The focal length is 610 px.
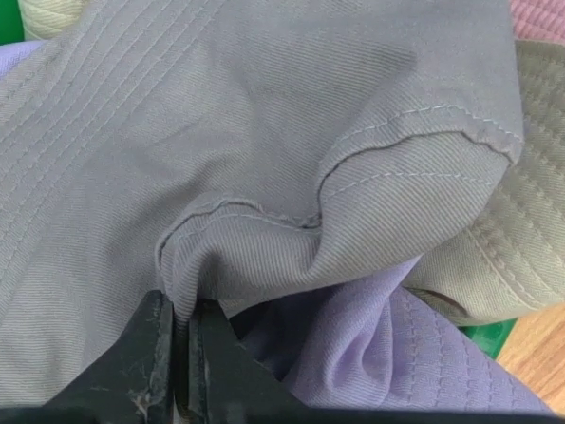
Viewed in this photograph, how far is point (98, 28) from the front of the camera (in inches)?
7.67

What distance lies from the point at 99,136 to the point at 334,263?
95 mm

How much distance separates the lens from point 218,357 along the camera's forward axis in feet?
0.340

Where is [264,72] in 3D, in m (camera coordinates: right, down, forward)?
(-0.005, -0.036, 0.164)

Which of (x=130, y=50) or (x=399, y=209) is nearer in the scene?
(x=399, y=209)

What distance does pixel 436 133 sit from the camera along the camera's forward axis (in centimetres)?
12.6

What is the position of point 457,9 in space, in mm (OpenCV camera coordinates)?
(38, -44, 145)

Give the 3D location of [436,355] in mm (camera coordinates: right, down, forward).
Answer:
(37, 35, 154)

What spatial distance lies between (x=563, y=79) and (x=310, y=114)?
0.071 metres

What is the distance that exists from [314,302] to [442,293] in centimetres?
4.7

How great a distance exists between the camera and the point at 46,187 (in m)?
0.185

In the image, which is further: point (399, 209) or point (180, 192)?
point (180, 192)

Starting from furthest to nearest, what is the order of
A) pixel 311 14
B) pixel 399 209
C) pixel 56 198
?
pixel 56 198
pixel 311 14
pixel 399 209

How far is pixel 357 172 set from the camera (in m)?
0.127

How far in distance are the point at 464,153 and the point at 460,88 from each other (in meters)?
0.014

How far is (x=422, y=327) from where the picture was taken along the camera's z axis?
6.20 inches

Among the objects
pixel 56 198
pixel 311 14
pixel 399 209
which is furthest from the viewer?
pixel 56 198

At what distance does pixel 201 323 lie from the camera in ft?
0.404

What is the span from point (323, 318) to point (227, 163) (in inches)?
1.95

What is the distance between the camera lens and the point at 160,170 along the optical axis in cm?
17.1

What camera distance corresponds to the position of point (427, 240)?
13.0cm

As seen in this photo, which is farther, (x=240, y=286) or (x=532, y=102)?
(x=532, y=102)

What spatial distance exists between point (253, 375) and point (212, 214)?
0.050 metres
